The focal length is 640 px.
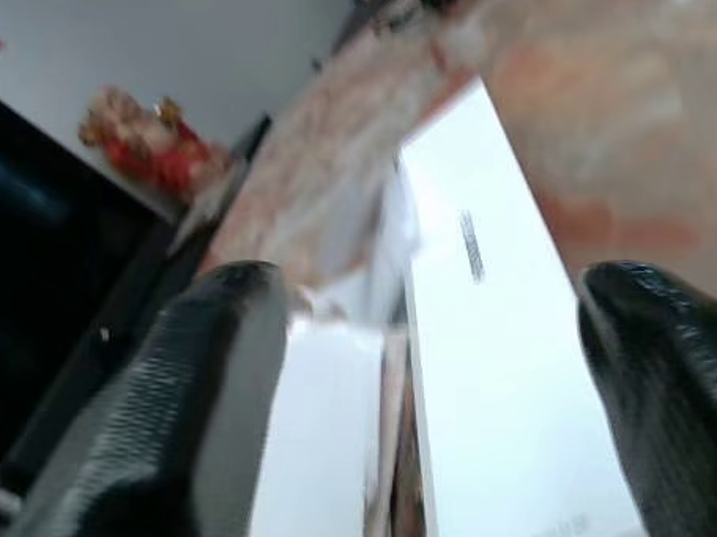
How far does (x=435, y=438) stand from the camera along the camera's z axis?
0.214 meters

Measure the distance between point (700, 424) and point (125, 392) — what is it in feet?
0.189

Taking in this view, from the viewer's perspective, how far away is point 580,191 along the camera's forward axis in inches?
10.96

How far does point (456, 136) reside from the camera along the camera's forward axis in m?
0.336

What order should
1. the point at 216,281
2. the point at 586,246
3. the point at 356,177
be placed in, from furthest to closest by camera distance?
the point at 356,177, the point at 586,246, the point at 216,281

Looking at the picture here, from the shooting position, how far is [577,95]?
0.328m

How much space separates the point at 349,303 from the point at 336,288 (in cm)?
3.1

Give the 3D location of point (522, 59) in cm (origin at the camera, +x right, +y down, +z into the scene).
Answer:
(10.8, -13.8, 41.0)

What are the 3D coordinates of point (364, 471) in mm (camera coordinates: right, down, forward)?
(2, 78, 249)

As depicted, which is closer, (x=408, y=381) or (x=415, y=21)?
(x=408, y=381)

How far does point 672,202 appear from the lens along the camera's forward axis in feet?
0.762

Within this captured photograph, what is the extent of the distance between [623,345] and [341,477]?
0.614 ft

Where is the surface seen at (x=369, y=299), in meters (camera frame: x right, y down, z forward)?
(0.006, 0.017, 0.354)

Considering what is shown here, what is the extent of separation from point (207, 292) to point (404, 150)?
306 mm

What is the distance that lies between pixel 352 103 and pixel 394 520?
0.509m

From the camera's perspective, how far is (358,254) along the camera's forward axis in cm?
41.5

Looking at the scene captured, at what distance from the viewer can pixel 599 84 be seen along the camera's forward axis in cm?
31.8

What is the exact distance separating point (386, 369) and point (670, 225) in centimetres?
12.8

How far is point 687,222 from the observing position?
0.221 metres

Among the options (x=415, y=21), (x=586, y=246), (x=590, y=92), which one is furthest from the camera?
(x=415, y=21)

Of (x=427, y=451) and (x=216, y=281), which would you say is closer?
(x=216, y=281)

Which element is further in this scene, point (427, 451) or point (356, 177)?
point (356, 177)

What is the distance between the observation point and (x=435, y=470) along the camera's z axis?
20.6 cm
